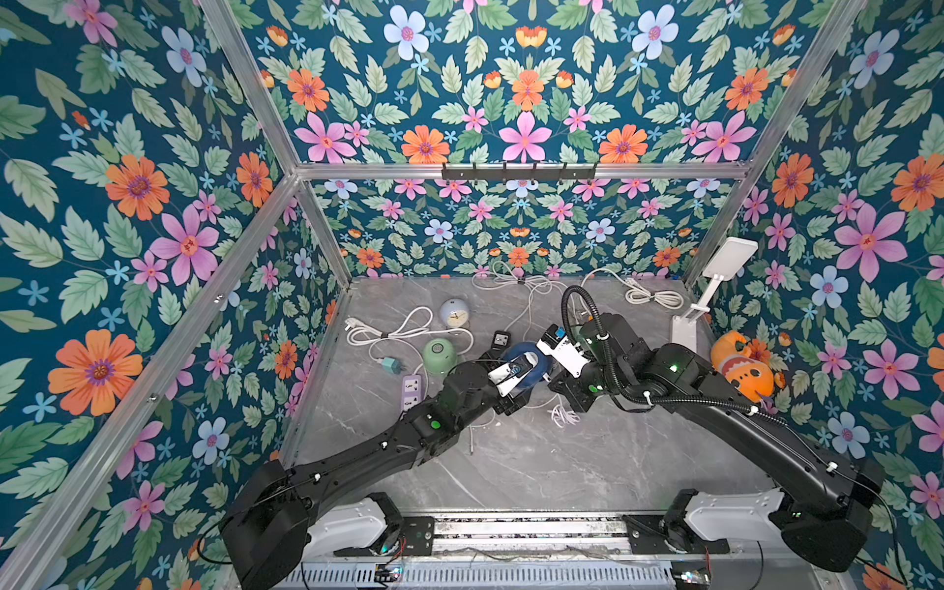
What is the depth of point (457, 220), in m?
1.093
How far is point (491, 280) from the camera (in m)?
1.224
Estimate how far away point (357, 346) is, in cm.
105.2
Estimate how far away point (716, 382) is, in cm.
46.9
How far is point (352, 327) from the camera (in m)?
1.084
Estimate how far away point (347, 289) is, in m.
1.247
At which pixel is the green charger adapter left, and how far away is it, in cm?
(392, 366), 97.6 cm
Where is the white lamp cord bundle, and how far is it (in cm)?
(638, 294), 117.3 cm
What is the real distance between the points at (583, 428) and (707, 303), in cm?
47.3
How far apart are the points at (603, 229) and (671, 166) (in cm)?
24.8
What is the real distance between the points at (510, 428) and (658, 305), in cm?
62.5
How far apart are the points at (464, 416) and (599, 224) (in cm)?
75.6
